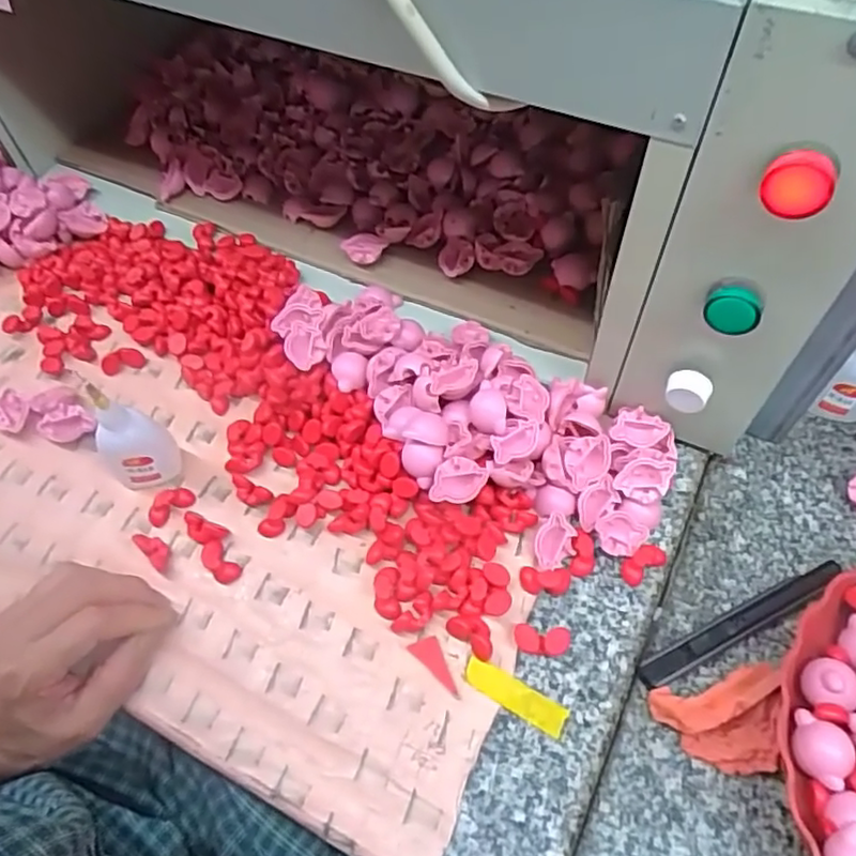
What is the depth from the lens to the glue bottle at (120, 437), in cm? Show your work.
Edge pixels: (71, 373), (179, 448)
Physical size across the line of sight ≈ 8.4 cm
Size in the image = sqrt((179 - 71)^2 + (448 - 373)^2) = 131 px
Focal length ≈ 660 px
Distance from the camera = focal length * physical size / size in the image = 660 * 8.4 / 131 = 42.3 cm
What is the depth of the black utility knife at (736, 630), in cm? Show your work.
Edge pixels: (640, 679), (841, 568)
Physical size across the line of sight ≈ 13.7 cm
Size in the image = sqrt((841 - 640)^2 + (679 - 568)^2) = 230 px
Distance from the camera = focal length * physical size / size in the image = 660 * 13.7 / 230 = 39.3 cm
